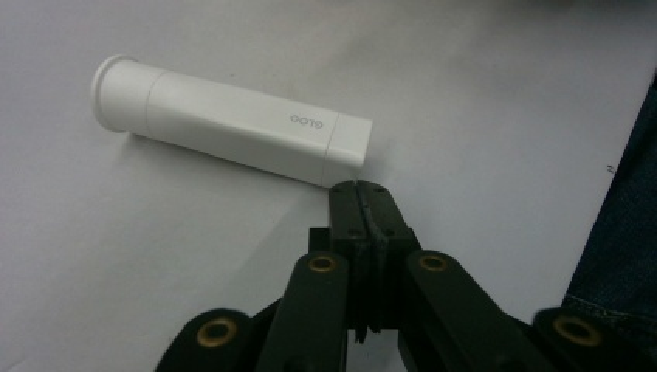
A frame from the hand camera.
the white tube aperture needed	2.4 cm
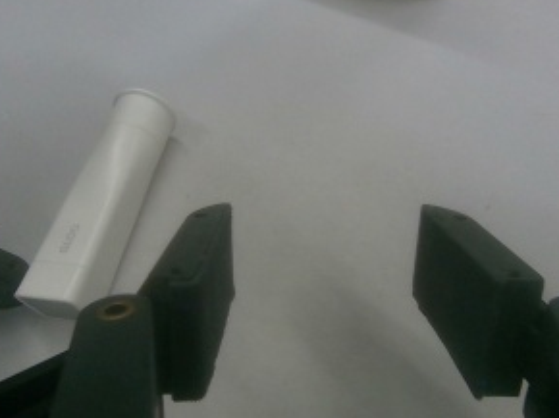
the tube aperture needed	2.5 cm
